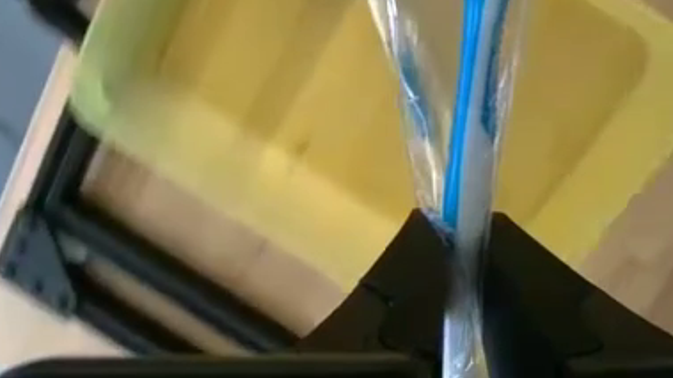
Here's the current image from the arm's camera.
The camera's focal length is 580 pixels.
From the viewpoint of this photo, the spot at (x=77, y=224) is 39 cm away.
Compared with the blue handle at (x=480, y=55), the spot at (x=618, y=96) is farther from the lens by 20 cm.
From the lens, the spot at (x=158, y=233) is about 39 cm away.
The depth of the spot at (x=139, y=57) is 33 cm.
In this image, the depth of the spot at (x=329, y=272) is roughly 30 cm.
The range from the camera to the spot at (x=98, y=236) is 39 cm.
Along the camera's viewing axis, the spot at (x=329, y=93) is 33 cm out.
